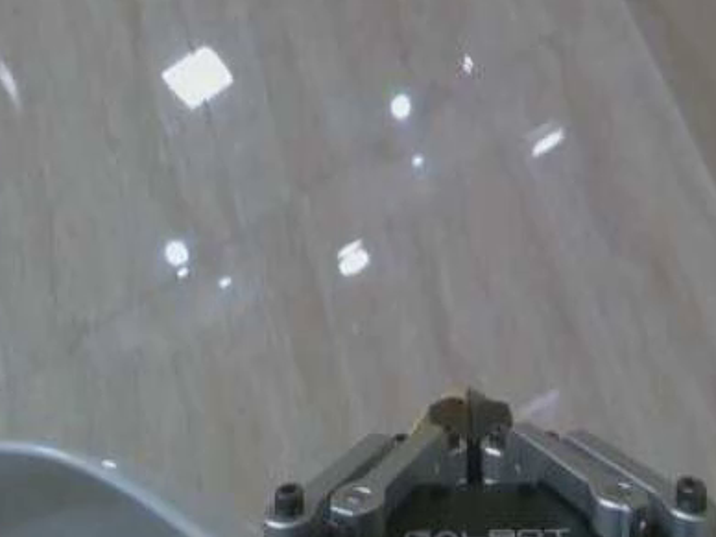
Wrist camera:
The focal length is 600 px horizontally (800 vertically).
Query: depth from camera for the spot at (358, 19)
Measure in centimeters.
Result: 80.4 centimetres.
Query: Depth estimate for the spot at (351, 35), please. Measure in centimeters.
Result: 80.4 centimetres.
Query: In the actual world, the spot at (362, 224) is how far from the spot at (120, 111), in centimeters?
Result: 36.8 centimetres.
